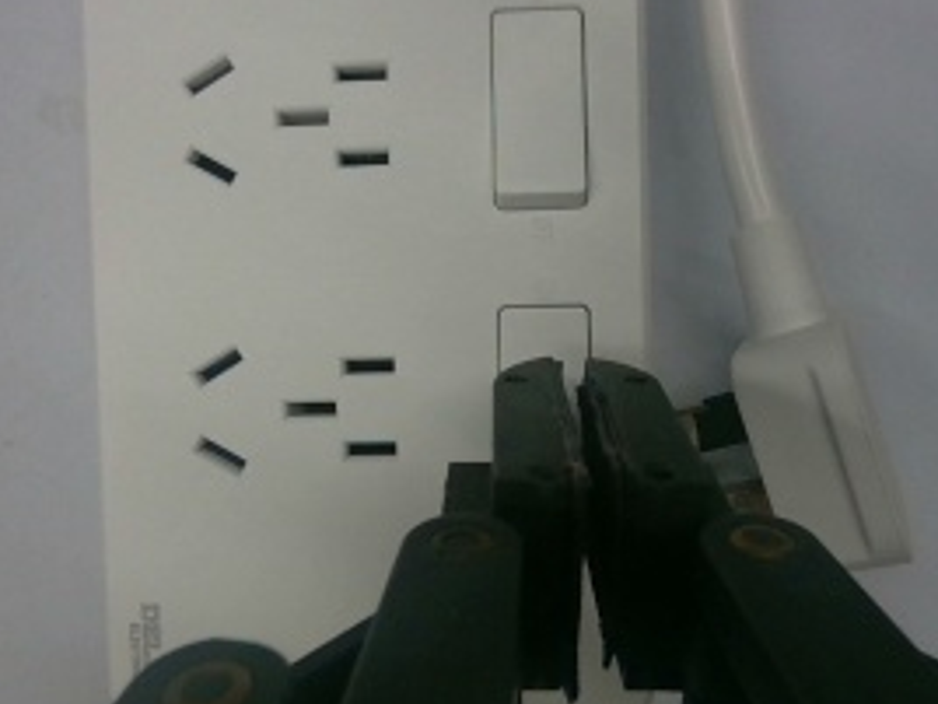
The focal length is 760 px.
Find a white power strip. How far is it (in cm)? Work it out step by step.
Pixel: (365, 117)
Edges: (100, 324), (646, 310)
Size in the image = √((646 - 100)² + (324 - 310)²) = 546 px
True size ≈ 8.4 cm
Depth = focal length × true size / size in the image = 760 × 8.4 / 546 = 11.7 cm
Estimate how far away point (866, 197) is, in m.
0.137
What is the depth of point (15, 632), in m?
0.145
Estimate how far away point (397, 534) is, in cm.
11.8
